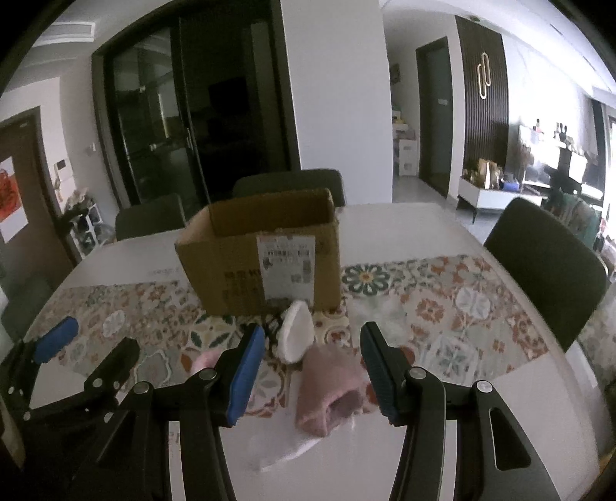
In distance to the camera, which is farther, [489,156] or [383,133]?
[489,156]

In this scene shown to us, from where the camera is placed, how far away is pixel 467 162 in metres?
2.007

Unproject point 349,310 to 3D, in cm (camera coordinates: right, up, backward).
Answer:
(6.2, -7.2, -37.8)

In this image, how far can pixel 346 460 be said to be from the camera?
192mm

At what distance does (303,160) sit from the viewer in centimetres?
138.2

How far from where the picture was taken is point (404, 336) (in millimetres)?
321

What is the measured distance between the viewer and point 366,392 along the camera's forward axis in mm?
260

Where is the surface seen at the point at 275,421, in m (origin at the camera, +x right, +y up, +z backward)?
(-0.043, -0.186, -0.239)

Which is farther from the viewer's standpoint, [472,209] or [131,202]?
[472,209]

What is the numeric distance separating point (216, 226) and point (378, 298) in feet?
1.092

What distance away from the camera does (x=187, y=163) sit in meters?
1.466

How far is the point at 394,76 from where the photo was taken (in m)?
2.801

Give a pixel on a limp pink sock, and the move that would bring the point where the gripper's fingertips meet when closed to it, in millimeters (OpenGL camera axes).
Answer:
(327, 389), offset (16, -93, -95)

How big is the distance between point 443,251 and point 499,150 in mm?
2672

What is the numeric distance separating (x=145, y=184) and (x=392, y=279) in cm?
200.2

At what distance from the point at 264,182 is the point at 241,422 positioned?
0.675m

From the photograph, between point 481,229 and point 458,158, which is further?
point 458,158

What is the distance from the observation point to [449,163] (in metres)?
2.388
